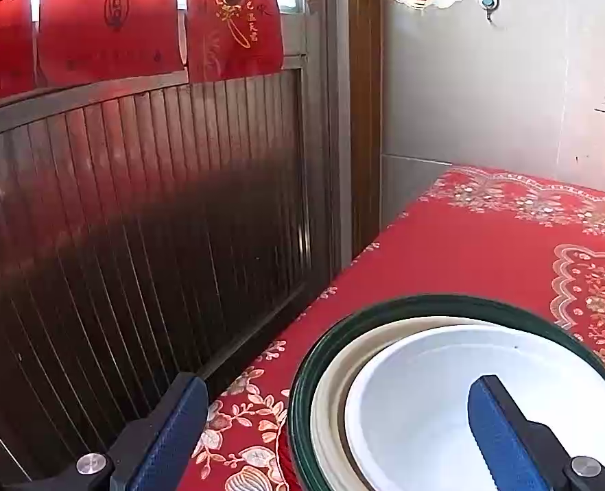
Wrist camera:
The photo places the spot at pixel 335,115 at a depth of 0.791 metres.
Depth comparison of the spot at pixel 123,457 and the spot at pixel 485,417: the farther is the spot at pixel 485,417.
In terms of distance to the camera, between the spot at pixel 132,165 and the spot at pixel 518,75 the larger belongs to the spot at pixel 518,75.
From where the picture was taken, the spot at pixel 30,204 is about 0.340 metres away.
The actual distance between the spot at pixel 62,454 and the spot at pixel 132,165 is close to 0.341 metres.
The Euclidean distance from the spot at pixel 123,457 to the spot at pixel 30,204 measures 0.356 metres.
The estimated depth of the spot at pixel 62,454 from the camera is 0.389 metres.
